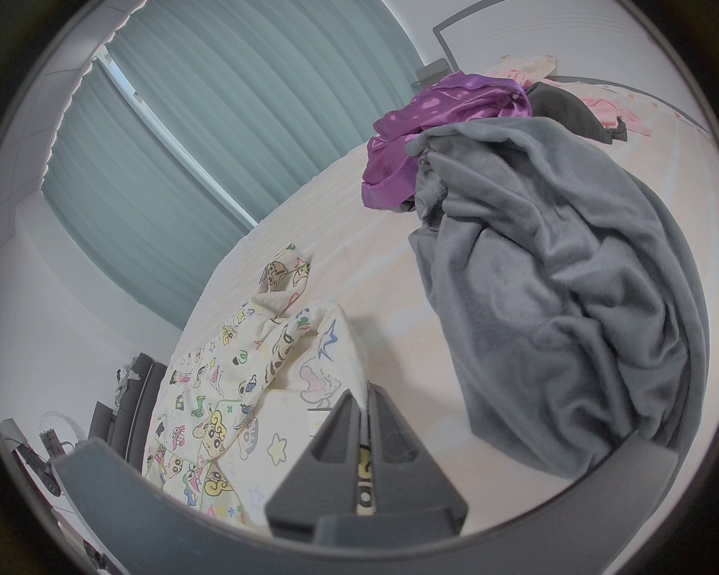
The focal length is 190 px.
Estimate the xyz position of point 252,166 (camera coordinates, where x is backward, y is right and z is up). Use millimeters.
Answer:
(-1085, -727, 827)

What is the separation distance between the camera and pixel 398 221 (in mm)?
211

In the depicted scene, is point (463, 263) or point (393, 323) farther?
point (393, 323)

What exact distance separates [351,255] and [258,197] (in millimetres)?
1383

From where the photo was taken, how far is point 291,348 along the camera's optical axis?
14.6cm

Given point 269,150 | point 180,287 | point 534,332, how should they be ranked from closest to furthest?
point 534,332 < point 269,150 < point 180,287

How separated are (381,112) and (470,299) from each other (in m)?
1.582

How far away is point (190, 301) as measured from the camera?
1.561 meters

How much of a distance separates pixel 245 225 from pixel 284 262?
1.356 metres

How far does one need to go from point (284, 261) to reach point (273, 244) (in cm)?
25.2

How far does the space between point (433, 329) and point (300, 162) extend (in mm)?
1449

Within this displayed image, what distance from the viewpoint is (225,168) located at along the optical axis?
3.376 ft

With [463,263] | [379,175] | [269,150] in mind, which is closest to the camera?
[463,263]

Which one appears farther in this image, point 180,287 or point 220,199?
point 180,287

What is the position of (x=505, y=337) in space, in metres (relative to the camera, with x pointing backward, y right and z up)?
(-0.071, 0.064, -0.022)

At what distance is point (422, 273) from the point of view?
0.138 m

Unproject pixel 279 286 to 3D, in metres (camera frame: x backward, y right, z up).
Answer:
(-0.264, -0.113, 0.002)

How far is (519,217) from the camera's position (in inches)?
2.73

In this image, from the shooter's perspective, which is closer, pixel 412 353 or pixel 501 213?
pixel 501 213

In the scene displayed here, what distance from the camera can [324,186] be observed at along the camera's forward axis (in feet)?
1.891

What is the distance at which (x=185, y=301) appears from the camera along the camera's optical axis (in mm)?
1546

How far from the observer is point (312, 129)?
3.439 ft

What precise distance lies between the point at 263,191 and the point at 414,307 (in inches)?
58.08
